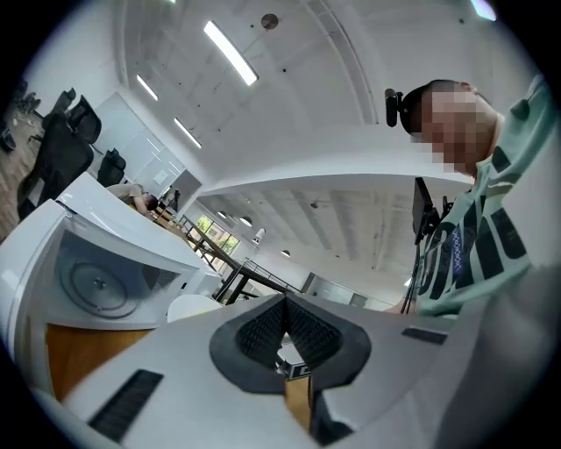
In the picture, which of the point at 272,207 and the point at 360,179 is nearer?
the point at 360,179

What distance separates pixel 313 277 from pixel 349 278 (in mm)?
1927

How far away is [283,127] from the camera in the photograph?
2.526 metres

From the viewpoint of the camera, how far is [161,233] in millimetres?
344

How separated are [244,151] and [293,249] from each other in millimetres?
5687

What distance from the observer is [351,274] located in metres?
5.936

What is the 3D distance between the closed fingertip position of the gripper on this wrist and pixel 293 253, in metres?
7.635

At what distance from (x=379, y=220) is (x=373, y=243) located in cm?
124.3

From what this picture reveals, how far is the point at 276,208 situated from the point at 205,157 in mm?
3617

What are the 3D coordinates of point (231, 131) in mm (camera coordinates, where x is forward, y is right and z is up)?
(3358, -1556, 2878)

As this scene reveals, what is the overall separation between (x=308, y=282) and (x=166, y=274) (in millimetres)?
7347

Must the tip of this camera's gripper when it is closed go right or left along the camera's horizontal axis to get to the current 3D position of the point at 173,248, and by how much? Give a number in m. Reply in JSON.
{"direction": "left", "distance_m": 0.324}

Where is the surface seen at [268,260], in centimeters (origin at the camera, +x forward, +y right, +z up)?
(769.0, -86.7, -197.1)

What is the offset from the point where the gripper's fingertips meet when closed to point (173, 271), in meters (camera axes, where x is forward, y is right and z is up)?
(0.142, -0.269, -0.052)

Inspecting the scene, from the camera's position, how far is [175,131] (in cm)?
336.2

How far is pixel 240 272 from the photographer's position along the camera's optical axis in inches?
46.48

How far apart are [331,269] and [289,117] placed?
6.602 meters

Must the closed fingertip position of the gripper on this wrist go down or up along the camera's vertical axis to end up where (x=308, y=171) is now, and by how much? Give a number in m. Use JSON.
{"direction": "up", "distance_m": 0.711}

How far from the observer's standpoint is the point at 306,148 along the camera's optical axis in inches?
81.56

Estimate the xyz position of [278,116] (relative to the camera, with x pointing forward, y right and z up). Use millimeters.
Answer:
(2325, -106, 2350)

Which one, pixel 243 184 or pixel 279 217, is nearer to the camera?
pixel 243 184

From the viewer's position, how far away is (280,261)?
7.488 m

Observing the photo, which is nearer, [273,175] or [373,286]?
[273,175]

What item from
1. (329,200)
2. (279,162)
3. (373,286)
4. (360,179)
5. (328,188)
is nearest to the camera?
(360,179)

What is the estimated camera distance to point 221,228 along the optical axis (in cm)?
691.0

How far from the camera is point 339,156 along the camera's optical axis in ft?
4.577

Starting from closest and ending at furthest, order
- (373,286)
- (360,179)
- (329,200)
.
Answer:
(360,179), (329,200), (373,286)
